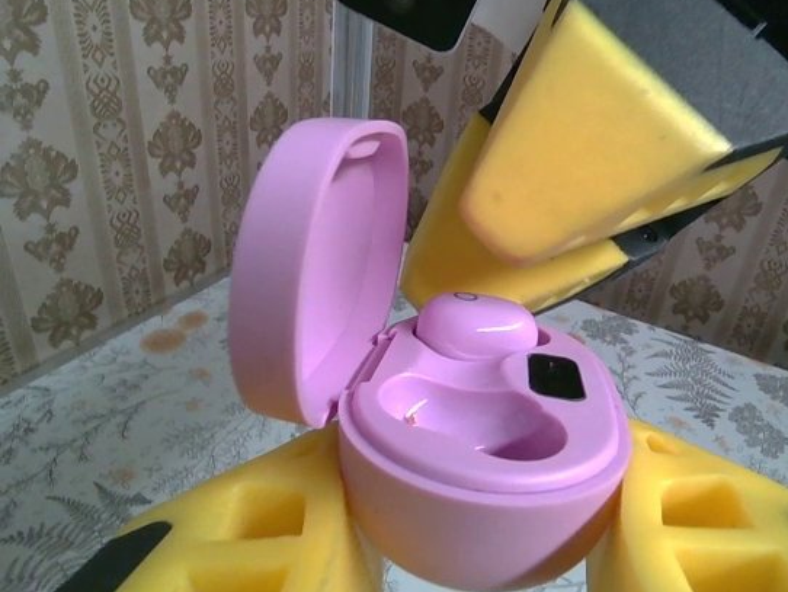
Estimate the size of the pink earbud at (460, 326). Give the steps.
Physical span: about 2.0 cm
Opposite edges: (416, 326), (535, 326)
Span in the image = 535 - 416 = 119 px
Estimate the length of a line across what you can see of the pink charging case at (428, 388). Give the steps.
Physical span: about 6.2 cm
Opposite edges: (254, 186), (578, 562)
Span in the image = sqrt((578 - 254)^2 + (562 - 186)^2) = 496 px
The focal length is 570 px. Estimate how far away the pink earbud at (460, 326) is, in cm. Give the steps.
Depth = focal length * physical span / span in the image = 570 * 2.0 / 119 = 9.6 cm
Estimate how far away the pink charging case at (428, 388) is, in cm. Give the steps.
Depth = focal length * physical span / span in the image = 570 * 6.2 / 496 = 7.1 cm
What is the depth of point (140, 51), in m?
0.535
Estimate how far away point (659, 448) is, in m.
0.080
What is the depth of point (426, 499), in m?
0.063
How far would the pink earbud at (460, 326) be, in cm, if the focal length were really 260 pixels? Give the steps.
Depth = focal length * physical span / span in the image = 260 * 2.0 / 119 = 4.4 cm
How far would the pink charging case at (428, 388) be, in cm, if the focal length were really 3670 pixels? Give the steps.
Depth = focal length * physical span / span in the image = 3670 * 6.2 / 496 = 45.9 cm
